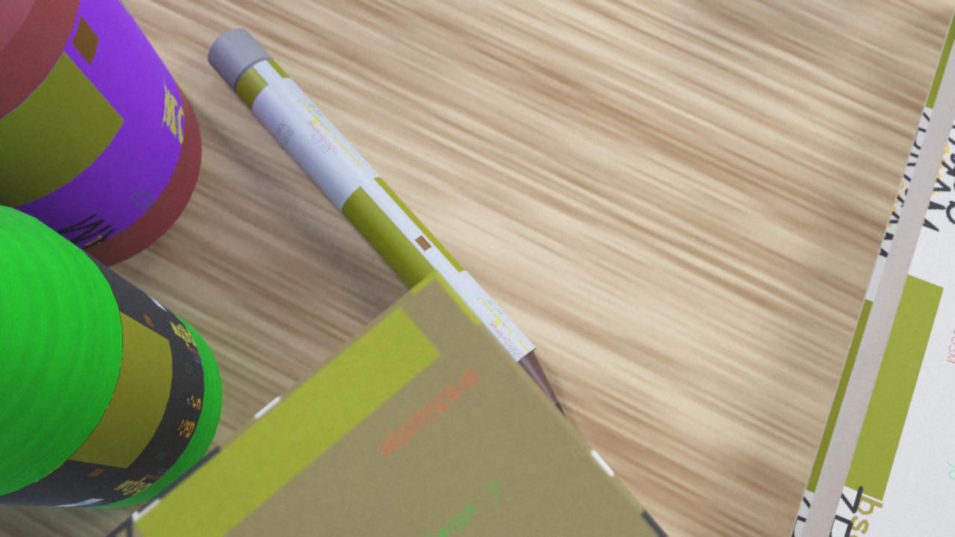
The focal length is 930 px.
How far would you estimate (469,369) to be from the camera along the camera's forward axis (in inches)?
3.47

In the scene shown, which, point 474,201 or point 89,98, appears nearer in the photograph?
point 89,98

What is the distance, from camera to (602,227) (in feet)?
0.740

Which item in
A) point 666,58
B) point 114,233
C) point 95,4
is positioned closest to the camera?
point 95,4

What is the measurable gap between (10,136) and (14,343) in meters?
0.046

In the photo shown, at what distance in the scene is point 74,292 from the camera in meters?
0.142

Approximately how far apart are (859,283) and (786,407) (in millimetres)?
36

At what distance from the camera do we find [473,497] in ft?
0.279

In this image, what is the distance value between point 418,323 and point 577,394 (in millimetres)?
131

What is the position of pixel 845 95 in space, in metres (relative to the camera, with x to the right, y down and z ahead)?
(0.093, -0.044, 0.235)

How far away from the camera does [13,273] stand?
13.4 cm

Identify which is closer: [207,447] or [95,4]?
[95,4]

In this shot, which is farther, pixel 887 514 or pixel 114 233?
pixel 114 233

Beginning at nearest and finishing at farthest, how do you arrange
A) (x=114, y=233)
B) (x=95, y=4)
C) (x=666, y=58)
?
(x=95, y=4) → (x=114, y=233) → (x=666, y=58)

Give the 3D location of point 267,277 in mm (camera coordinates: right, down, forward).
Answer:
(-50, 2, 222)

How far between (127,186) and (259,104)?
4.0 centimetres

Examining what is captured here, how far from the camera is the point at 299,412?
0.087 meters

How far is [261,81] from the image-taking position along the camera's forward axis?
0.728 ft

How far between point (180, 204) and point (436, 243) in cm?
6.4

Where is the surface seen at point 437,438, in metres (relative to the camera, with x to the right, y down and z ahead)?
(-0.004, 0.016, 0.086)

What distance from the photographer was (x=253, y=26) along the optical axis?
24.0cm

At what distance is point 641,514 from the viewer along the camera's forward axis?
0.085 meters

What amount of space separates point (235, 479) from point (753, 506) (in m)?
0.153
